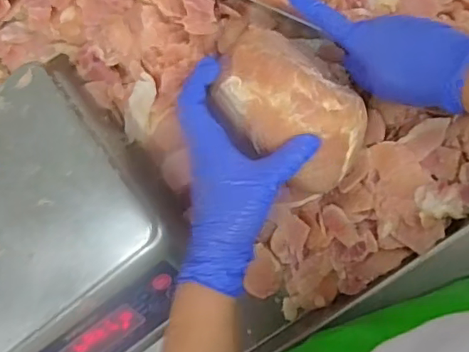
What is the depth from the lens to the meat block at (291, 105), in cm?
45.4
